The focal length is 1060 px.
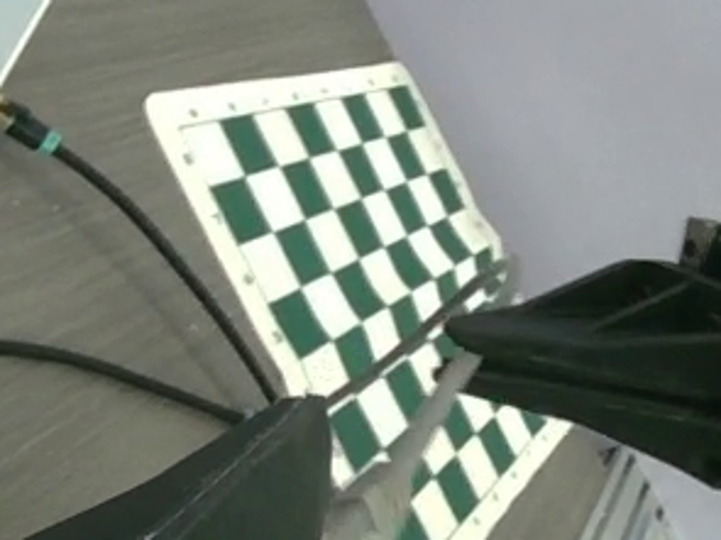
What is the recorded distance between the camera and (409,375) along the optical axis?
71.6 cm

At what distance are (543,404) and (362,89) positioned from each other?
56.5 cm

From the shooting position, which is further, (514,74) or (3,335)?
(514,74)

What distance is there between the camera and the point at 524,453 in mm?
801

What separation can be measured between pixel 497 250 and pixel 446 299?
124 mm

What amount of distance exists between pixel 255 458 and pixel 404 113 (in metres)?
0.759

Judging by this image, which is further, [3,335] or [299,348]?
[299,348]

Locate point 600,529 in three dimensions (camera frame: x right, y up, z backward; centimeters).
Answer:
(19.8, -21.4, -85.0)

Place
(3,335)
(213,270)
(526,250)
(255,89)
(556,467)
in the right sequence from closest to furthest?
(3,335), (213,270), (255,89), (556,467), (526,250)

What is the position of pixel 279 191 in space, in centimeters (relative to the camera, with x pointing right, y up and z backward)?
(-4.7, 4.9, -68.4)

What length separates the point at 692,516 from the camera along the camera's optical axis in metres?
0.961

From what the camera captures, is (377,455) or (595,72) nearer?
(377,455)

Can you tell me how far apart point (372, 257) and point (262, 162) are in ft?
0.354

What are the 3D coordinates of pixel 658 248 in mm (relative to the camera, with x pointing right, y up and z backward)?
(257, 19, -881)

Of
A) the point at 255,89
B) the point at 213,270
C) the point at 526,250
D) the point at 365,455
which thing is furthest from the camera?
the point at 526,250

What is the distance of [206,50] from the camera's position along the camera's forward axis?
68.6 cm

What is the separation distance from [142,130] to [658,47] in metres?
0.434

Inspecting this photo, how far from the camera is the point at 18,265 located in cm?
50.6

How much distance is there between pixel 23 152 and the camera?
53.4 centimetres

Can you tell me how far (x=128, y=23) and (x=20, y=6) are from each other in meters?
0.108

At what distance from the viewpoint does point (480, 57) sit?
89.6 centimetres

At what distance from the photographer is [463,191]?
2.932 ft

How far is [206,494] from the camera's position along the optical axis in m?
0.106
